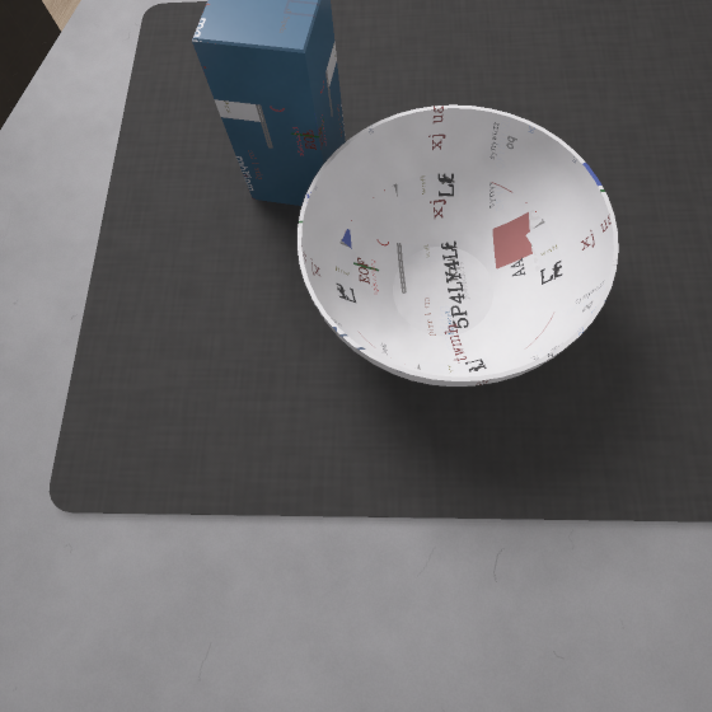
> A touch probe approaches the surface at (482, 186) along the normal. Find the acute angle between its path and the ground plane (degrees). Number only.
42
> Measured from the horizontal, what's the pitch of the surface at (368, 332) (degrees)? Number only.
48
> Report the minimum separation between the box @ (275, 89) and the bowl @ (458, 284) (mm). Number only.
11
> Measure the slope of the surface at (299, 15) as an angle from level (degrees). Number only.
0
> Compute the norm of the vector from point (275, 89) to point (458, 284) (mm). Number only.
122
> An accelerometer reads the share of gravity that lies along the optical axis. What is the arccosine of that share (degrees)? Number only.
20
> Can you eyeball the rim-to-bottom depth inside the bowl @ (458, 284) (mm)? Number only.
54
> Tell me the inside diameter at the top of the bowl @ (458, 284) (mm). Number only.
125
